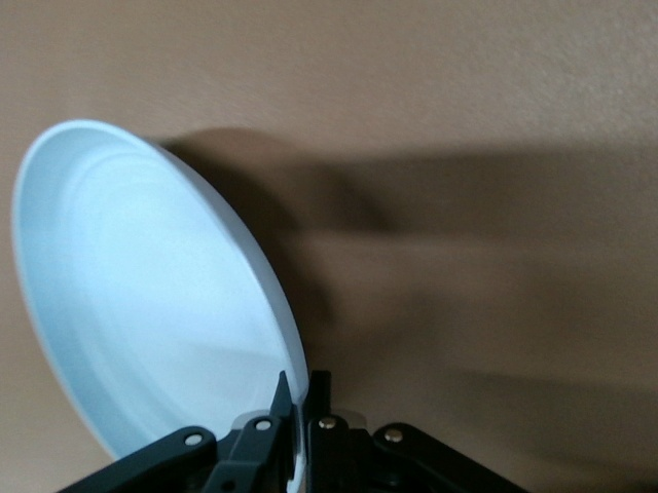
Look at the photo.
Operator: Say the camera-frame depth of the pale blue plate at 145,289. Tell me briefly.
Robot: The depth is 211 millimetres.
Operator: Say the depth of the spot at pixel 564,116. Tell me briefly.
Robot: The depth is 121 millimetres.
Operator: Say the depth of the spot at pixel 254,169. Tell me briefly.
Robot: The depth is 174 millimetres.
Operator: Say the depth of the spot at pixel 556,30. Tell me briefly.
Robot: The depth is 117 millimetres.
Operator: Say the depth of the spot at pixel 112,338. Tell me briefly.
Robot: The depth is 231 millimetres.
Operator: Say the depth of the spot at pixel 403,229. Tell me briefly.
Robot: The depth is 152 millimetres.
